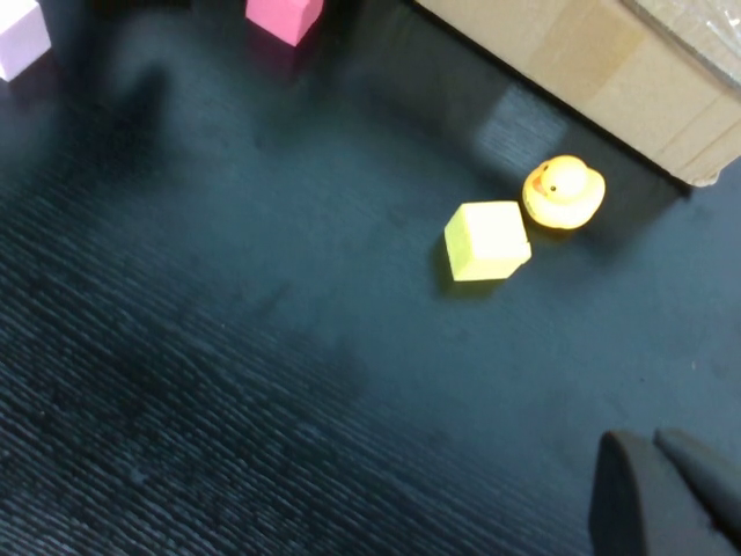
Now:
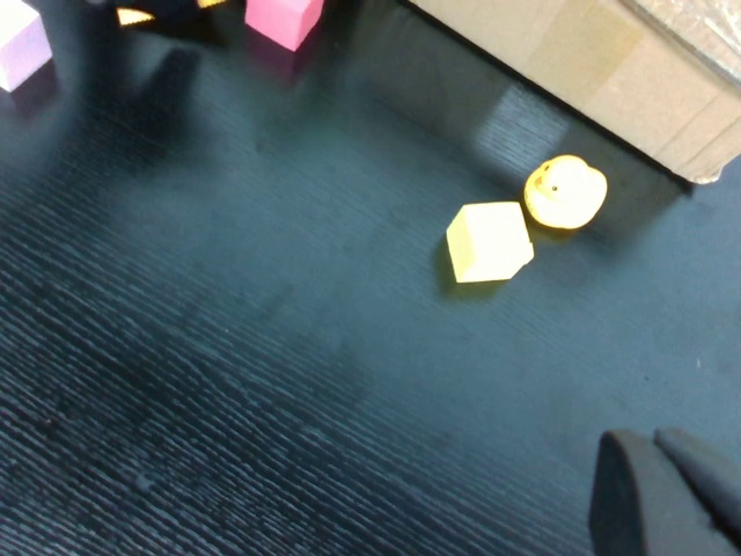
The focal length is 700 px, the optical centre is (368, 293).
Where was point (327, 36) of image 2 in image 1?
[327, 32]
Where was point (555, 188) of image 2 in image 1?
[553, 188]
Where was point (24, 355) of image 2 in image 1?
[19, 346]
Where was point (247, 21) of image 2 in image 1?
[248, 15]
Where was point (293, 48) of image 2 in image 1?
[294, 43]
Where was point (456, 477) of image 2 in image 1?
[451, 476]
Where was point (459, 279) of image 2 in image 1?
[456, 278]
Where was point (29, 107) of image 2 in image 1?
[27, 98]
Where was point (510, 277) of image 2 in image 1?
[506, 276]
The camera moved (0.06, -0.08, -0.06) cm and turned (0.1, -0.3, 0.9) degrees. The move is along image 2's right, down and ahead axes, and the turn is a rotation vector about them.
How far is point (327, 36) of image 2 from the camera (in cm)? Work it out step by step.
Match in image 1: (327, 32)
Lens distortion: small
Corrected for the turn = (327, 32) rotated by (-0.1, 0.3, -0.9) degrees = (327, 34)
Shift in y = 34 - 36 = -2 px, too small to triangulate
Estimated depth ≈ 48.1 cm
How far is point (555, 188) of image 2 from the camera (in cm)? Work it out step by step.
Match in image 1: (553, 188)
Lens distortion: small
Corrected for the turn = (553, 188) rotated by (-0.1, 0.3, -0.9) degrees = (555, 186)
Shift in y = 186 - 188 = -2 px, too small to triangulate
Estimated depth ≈ 43.7 cm
